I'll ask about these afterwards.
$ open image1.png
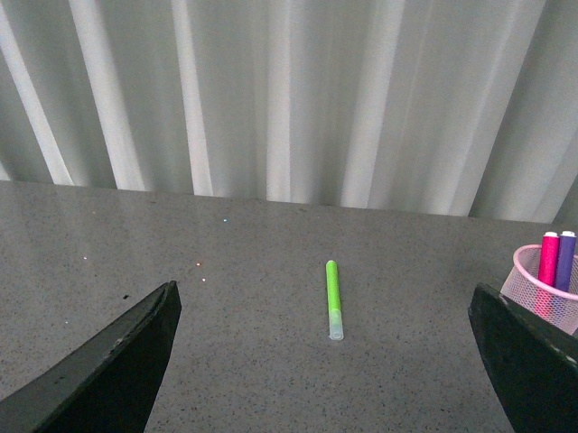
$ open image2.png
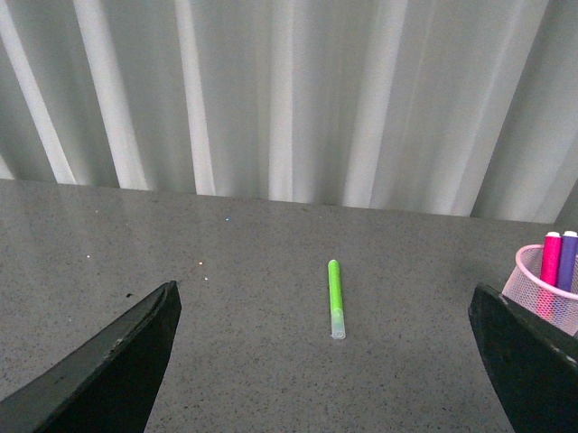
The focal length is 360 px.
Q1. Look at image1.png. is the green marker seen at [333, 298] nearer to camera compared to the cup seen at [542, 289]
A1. No.

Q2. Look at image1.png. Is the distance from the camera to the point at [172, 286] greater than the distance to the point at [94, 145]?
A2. No.

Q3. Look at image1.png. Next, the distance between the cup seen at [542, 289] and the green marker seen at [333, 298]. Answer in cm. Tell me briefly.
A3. Estimated: 22.7 cm.

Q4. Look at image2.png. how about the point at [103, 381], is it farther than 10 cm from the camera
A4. No.

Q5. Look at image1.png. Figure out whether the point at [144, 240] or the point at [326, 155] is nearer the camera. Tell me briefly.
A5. Should be the point at [144, 240].

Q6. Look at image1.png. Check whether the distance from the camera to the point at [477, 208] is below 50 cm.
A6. No.

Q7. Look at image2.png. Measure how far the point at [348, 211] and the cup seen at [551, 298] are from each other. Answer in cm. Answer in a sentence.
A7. That's roughly 36.0 cm.

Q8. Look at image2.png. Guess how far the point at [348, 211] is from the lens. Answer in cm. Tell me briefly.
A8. Around 68.1 cm.

